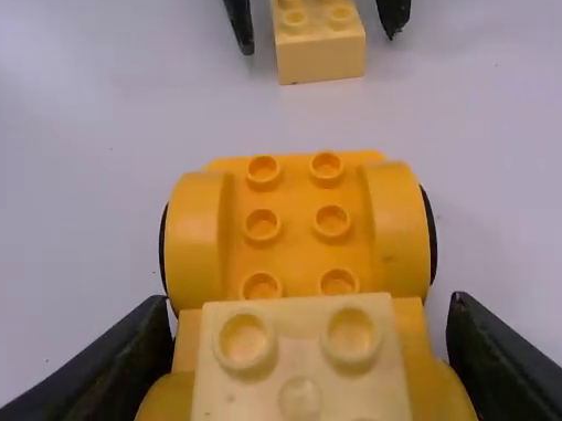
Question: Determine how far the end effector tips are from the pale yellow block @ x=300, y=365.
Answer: 2.8 centimetres

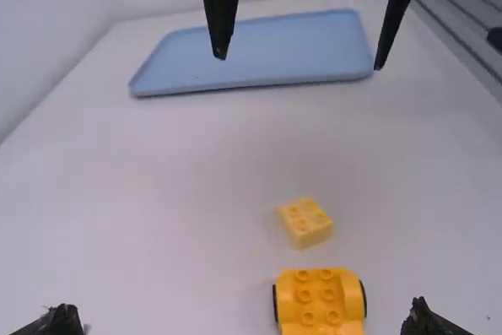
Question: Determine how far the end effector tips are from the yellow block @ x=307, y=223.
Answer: 18.3 centimetres

